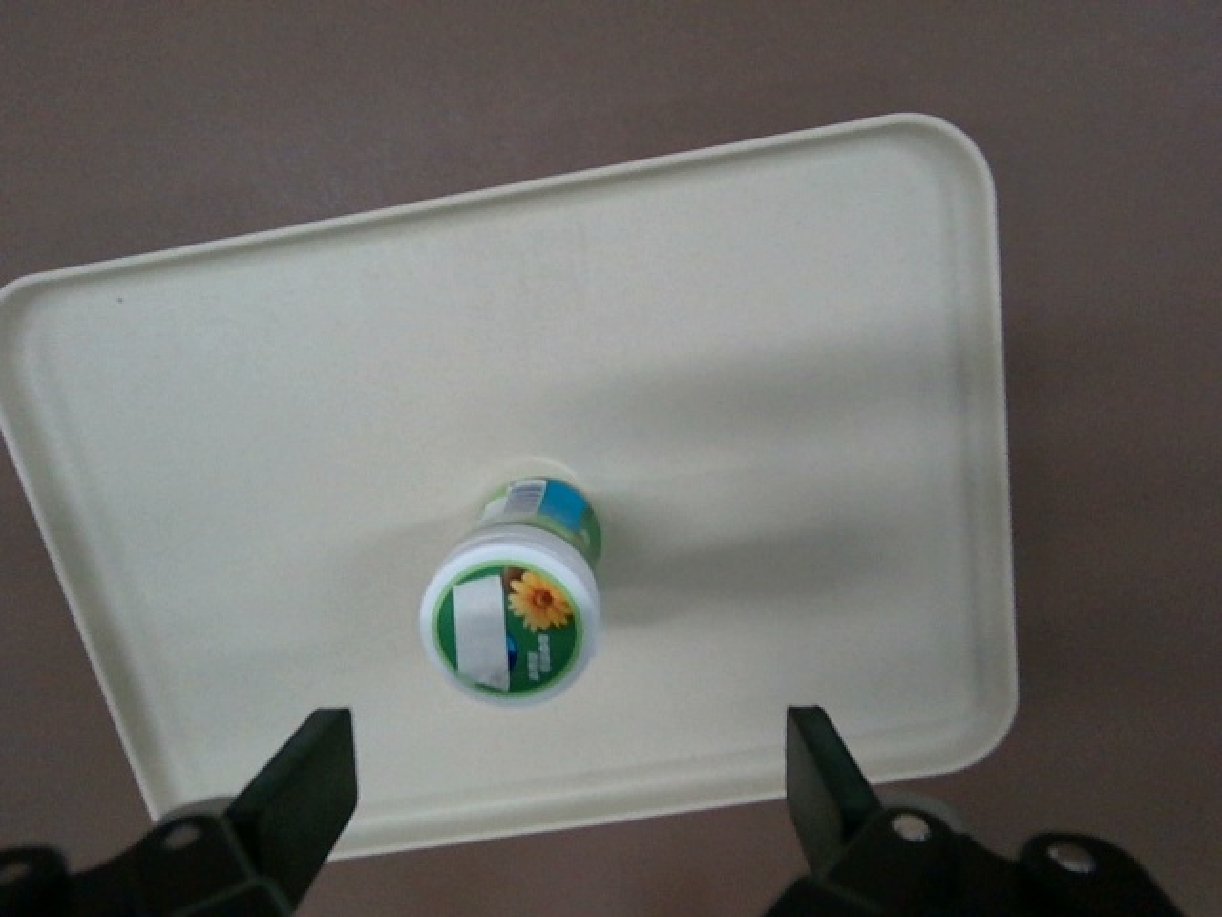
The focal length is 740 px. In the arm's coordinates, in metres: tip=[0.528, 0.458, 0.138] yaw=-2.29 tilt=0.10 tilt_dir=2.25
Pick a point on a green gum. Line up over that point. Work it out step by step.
Green gum: pixel (512, 604)
Going straight down, the gripper lands at: (592, 583)
Offset right in the image ≈ -0.023 m
Offset up in the image ≈ -0.004 m
Image right, in the arm's axes = (cos(yaw), sin(yaw)) = (cos(-2.29), sin(-2.29)) = (-0.659, -0.752)
Image up, in the arm's axes = (-sin(yaw), cos(yaw)) = (0.752, -0.659)
Move = offset right × image right + offset up × image up = -0.023 × (-0.659, -0.752) + (-0.004) × (0.752, -0.659) = (0.012, 0.020) m
Target = tip + move = (0.528, 0.458) + (0.012, 0.020) = (0.540, 0.478) m
Distance to move = √(0.012² + 0.020²) = 0.023 m
Lined up before the move (within 0.02 m)? 0.023 ≥ 0.02, so no
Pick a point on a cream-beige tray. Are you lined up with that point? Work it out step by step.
Cream-beige tray: pixel (802, 346)
Going straight down, the gripper lands at: (592, 583)
Offset right in the image ≈ 0.079 m
Offset up in the image ≈ 0.064 m
Image right, in the arm's axes = (cos(yaw), sin(yaw)) = (cos(-2.29), sin(-2.29)) = (-0.659, -0.752)
Image up, in the arm's axes = (-sin(yaw), cos(yaw)) = (0.752, -0.659)
Move = offset right × image right + offset up × image up = 0.079 × (-0.659, -0.752) + 0.064 × (0.752, -0.659) = (-0.004, -0.102) m
Target = tip + move = (0.528, 0.458) + (-0.004, -0.102) = (0.524, 0.356) m
Distance to move = √((-0.004)² + (-0.102)²) = 0.102 m
Lined up (within 0.02 m)? 0.102 ≥ 0.02, so no
